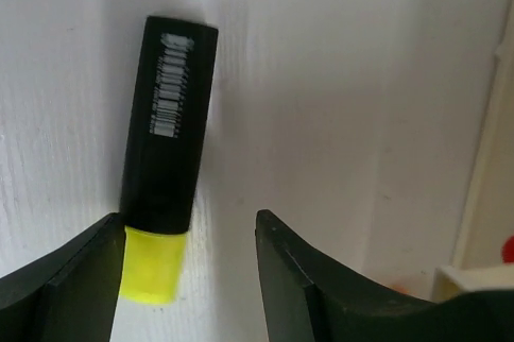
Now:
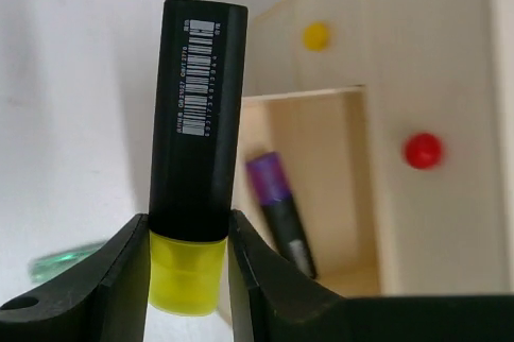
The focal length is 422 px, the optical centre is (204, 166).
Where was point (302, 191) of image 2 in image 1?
out of view
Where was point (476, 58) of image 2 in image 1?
out of view
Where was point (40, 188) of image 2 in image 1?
hidden
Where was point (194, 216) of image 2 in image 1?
moved
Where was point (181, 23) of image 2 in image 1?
moved
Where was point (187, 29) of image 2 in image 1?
moved
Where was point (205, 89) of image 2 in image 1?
moved
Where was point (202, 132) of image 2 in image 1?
moved
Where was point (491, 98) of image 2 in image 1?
out of view
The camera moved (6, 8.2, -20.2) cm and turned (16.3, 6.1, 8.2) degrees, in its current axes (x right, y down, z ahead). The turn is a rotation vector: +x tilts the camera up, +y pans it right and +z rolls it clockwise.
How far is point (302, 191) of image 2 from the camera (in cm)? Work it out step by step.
In image 1: out of view, so can't triangulate
Depth by eye: about 32.1 cm
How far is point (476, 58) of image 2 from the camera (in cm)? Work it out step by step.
In image 1: out of view, so can't triangulate
Depth by eye: about 18.1 cm
